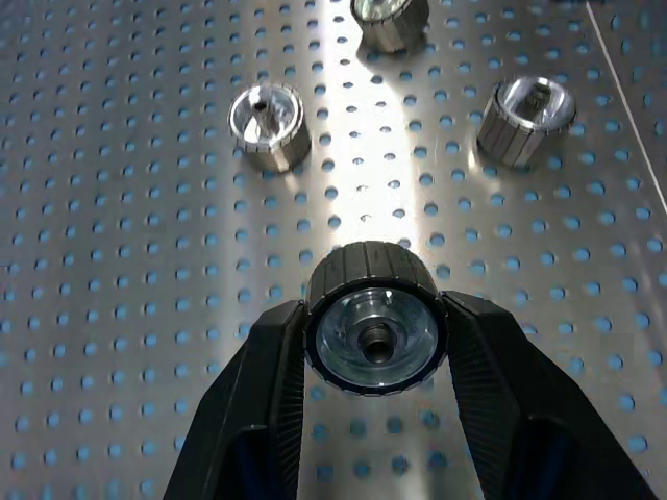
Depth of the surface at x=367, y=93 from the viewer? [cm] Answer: 21.0
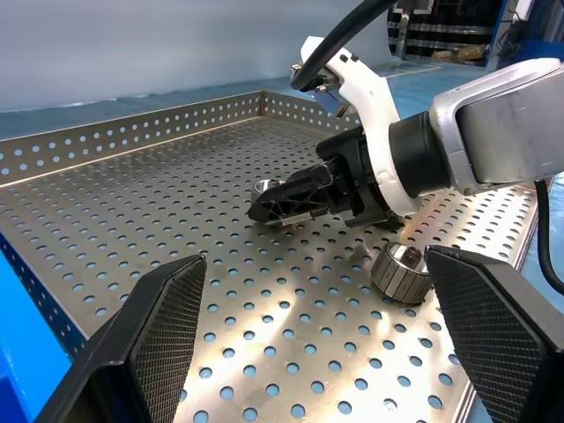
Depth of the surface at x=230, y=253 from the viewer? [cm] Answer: 23.9
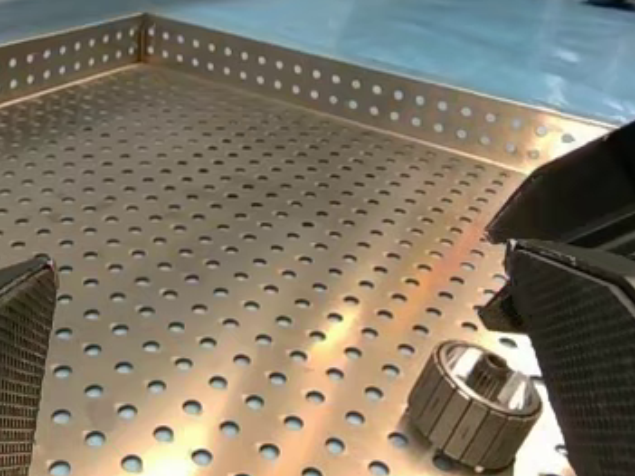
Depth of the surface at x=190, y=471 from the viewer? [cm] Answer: 21.1
